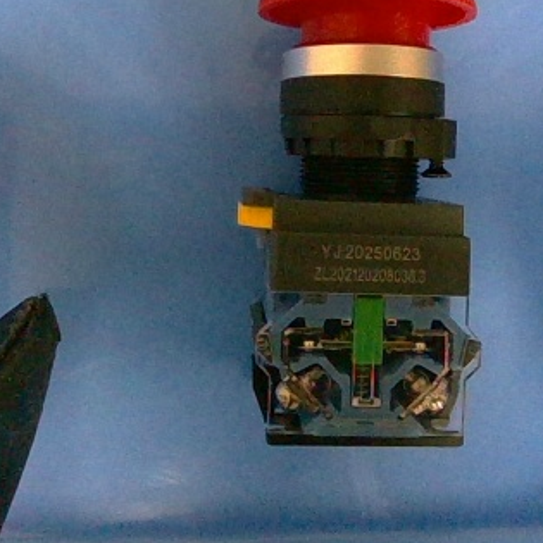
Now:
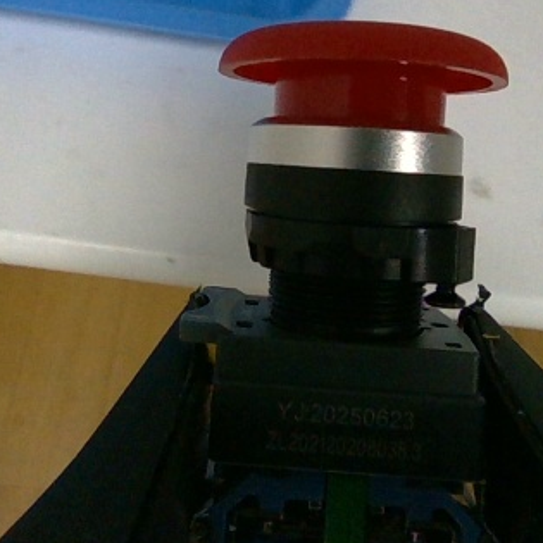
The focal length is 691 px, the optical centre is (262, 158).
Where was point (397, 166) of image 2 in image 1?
moved
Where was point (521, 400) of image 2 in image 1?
on the gripper
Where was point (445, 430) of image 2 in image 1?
on the gripper
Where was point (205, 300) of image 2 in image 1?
on the gripper
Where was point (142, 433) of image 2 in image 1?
on the gripper
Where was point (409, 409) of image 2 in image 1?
on the gripper
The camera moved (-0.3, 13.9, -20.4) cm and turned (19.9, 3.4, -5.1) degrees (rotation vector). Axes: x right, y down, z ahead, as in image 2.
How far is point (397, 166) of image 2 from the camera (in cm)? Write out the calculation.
Match in image 1: it moved, so can't triangulate
Depth by eye ≈ 7.9 cm
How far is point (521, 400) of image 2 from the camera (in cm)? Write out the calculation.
Match in image 1: it moves with the camera, so can't triangulate
Depth by eye ≈ 7.7 cm
